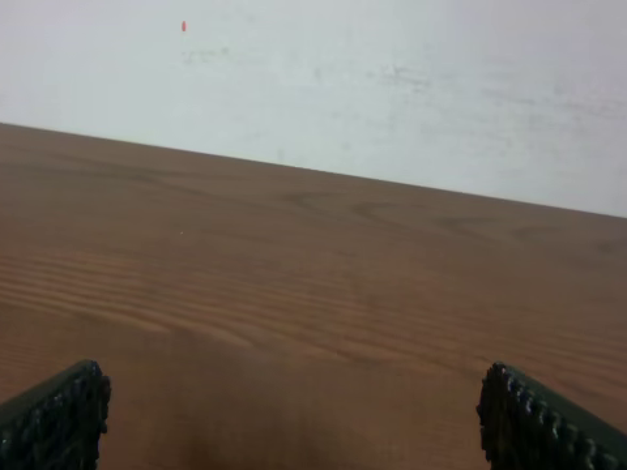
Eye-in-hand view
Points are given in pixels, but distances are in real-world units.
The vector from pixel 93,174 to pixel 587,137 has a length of 25.4 in.
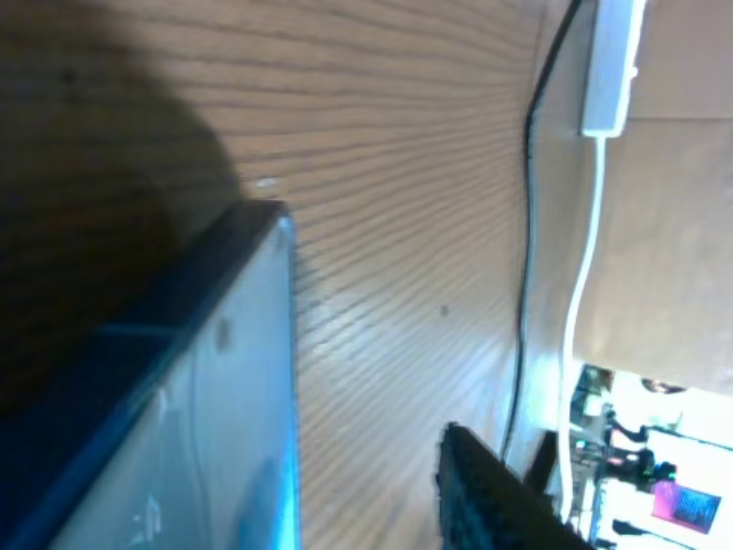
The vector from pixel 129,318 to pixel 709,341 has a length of 34.9 in.
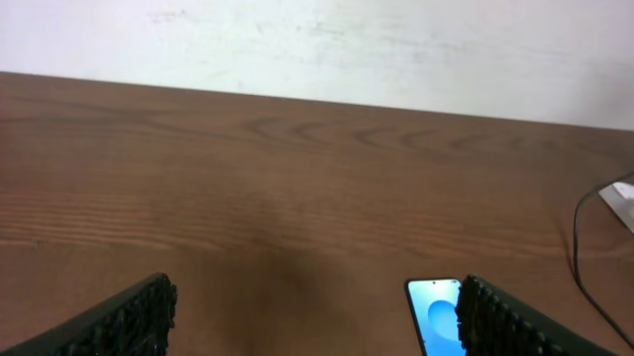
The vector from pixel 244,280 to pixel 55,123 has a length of 16.3 in.
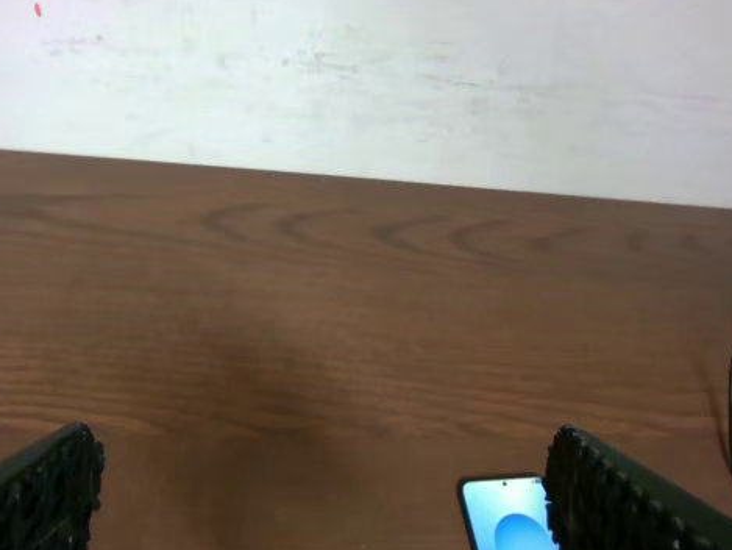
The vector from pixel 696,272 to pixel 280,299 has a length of 20.6 in.
